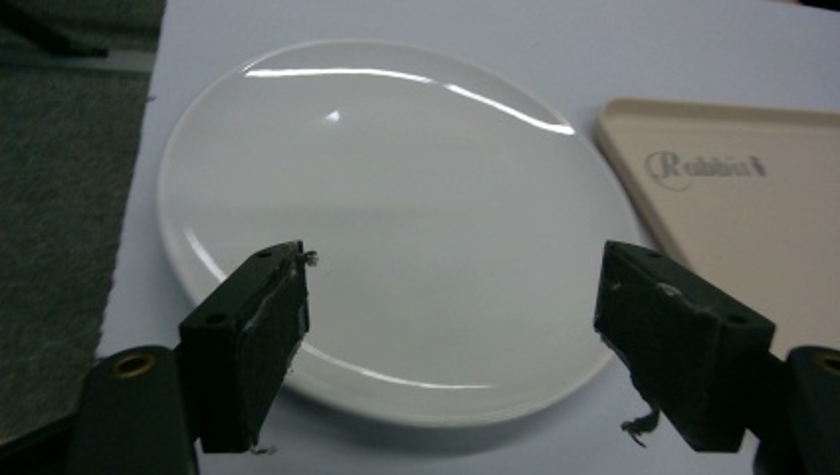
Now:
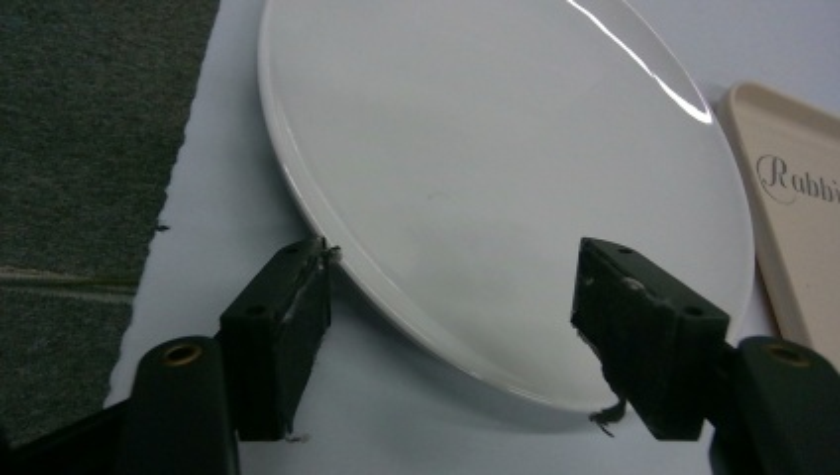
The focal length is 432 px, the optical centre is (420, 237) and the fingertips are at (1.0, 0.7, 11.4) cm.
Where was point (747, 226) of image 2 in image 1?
[630, 219]
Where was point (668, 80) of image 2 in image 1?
[536, 115]
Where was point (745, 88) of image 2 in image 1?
[616, 102]
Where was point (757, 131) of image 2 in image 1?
[641, 135]
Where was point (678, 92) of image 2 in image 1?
[548, 122]
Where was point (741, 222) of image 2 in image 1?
[624, 217]
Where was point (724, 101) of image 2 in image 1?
[596, 120]
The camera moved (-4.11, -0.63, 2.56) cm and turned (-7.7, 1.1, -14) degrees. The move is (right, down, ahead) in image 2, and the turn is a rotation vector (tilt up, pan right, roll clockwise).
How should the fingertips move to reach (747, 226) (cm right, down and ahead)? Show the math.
In image 1: (630, 219)
Lens distortion: small
With the camera's turn undone = (630, 219) rotated by (7.7, -1.1, 14) degrees = (626, 212)
Shift in x = 626 - 747 = -121 px
Pixels from centre = 626 - 420 = 206 px
Depth = (focal length × move right - pixels from centre × move ahead) / shift = (432 × (-4.11) - 206 × 2.56) / (-121) = (-1775.52 - 527.36) / (-121) = -2302.88 / (-121) = 19.0 cm
Right of the camera ≈ 14.6 cm
Down from the camera ≈ -0.5 cm
Offset = (right, down, depth) - fingertips = (14.6, -0.5, 19.0) - (1.0, 0.7, 11.4) = (13.6, -1.2, 7.6) cm
If I closed now, would that point be between the fingertips? no
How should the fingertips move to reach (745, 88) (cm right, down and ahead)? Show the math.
In image 1: (616, 102)
Lens distortion: small
With the camera's turn undone = (616, 102) rotated by (7.7, -1.1, 14) degrees = (650, 91)
Shift in x = 650 - 745 = -95 px
Pixels from centre = 650 - 420 = 230 px
Depth = (focal length × move right - pixels from centre × move ahead) / shift = (432 × (-4.11) - 230 × 2.56) / (-95) = (-1775.52 - 588.8) / (-95) = -2364.32 / (-95) = 24.9 cm
Right of the camera ≈ 19.0 cm
Down from the camera ≈ -8.8 cm
Offset = (right, down, depth) - fingertips = (19.0, -8.8, 24.9) - (1.0, 0.7, 11.4) = (18.0, -9.5, 13.5) cm
If I closed now, would that point be between the fingertips? no
